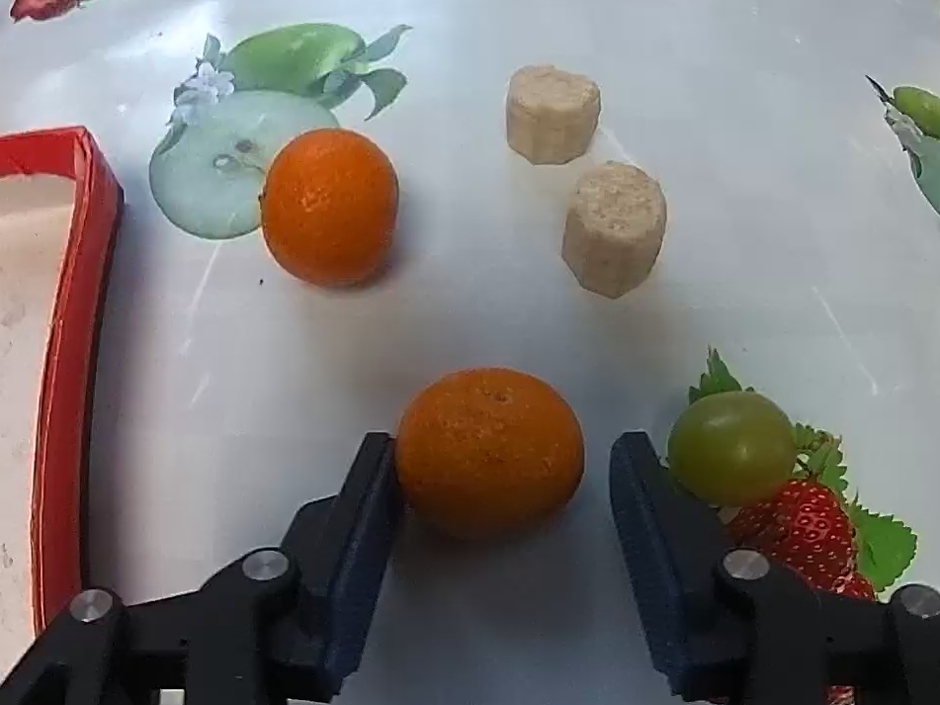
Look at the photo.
Sweeping the gripper from the image's right edge toward its left edge, which object does it meet first, the small orange at (x=487, y=440) or the green grape at (x=729, y=449)? -> the green grape
Shove the green grape at (x=729, y=449) away from the small orange at (x=487, y=440): does it go left or right in this picture? -> right
